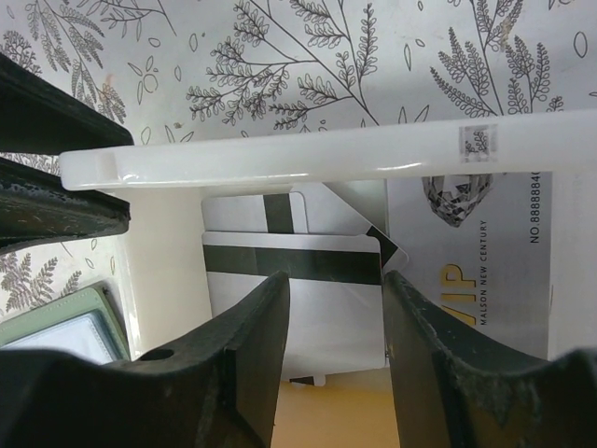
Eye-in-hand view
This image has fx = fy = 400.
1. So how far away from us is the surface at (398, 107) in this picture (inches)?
5.9in
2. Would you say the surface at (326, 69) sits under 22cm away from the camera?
Yes
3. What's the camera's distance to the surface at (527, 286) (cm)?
13.6cm
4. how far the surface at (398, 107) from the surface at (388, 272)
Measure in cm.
6.2cm
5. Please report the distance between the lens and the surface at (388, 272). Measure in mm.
144mm
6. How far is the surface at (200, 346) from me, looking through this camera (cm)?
8.0cm
